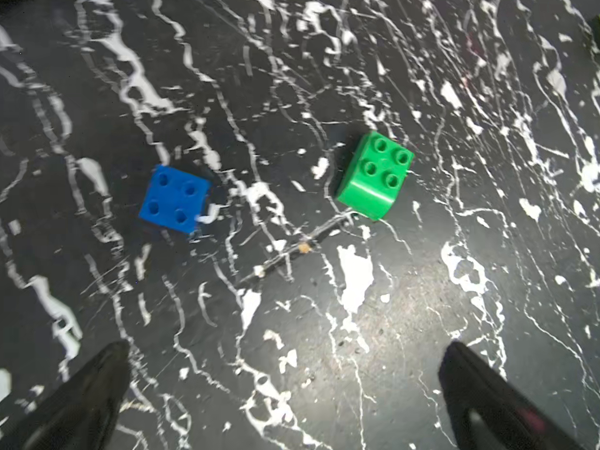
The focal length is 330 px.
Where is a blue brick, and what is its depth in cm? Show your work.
Position in the image: (176, 199)
Opposite edges: (146, 189), (203, 209)
Size in pixels = √((203 - 146)² + (209 - 189)²) = 60 px
Actual size ≈ 3.5 cm
Distance from the camera = focal length × actual size / size in pixels = 330 × 3.5 / 60 = 19.2 cm
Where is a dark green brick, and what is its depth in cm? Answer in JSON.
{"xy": [375, 175], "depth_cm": 20.7}
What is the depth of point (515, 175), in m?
0.247
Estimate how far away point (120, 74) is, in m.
0.215
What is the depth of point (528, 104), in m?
0.252
